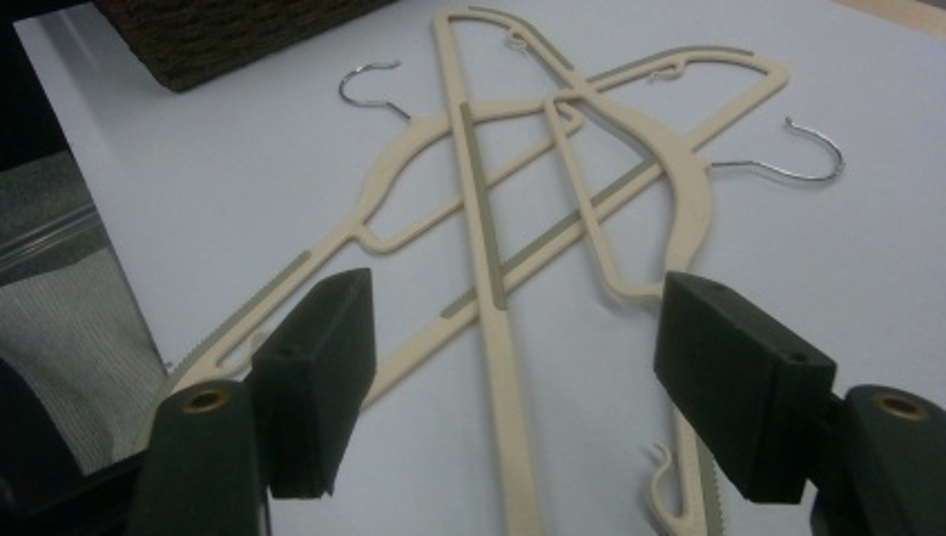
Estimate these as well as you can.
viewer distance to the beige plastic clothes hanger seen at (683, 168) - 10 in
